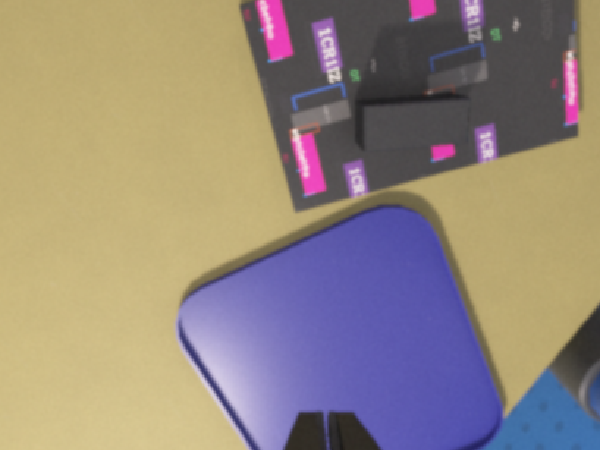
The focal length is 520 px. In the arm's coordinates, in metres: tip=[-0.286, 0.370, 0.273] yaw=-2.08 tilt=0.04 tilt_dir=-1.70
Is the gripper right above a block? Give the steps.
Block: pixel (411, 122)
Going straight down, the gripper lands at: (282, 165)
Offset right in the picture ≈ 0.082 m
Offset up in the picture ≈ 0.036 m
Picture right, in the arm's axes = (cos(yaw), sin(yaw)) = (cos(-2.08), sin(-2.08)) = (-0.487, -0.873)
Picture up, in the arm's axes = (-sin(yaw), cos(yaw)) = (0.873, -0.487)
Move = offset right × picture right + offset up × picture up = 0.082 × (-0.487, -0.873) + 0.036 × (0.873, -0.487) = (-0.009, -0.089) m
New position = tip + move = (-0.286, 0.370) + (-0.009, -0.089) = (-0.295, 0.281) m
Length of the move = √((-0.009)² + (-0.089)²) = 0.089 m
Lined up (within 0.02 m)? 0.089 ≥ 0.02, so no
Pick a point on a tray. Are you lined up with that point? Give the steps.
Tray: pixel (346, 343)
Going straight down, the gripper lands at: (282, 165)
Offset right in the picture ≈ 0.056 m
Offset up in the picture ≈ -0.164 m
Picture right, in the arm's axes = (cos(yaw), sin(yaw)) = (cos(-2.08), sin(-2.08)) = (-0.487, -0.873)
Picture up, in the arm's axes = (-sin(yaw), cos(yaw)) = (0.873, -0.487)
Move = offset right × picture right + offset up × picture up = 0.056 × (-0.487, -0.873) + (-0.164) × (0.873, -0.487) = (-0.170, 0.031) m
New position = tip + move = (-0.286, 0.370) + (-0.170, 0.031) = (-0.456, 0.401) m
Length of the move = √((-0.170)² + 0.031²) = 0.173 m
Lined up (within 0.02 m)? 0.173 ≥ 0.02, so no
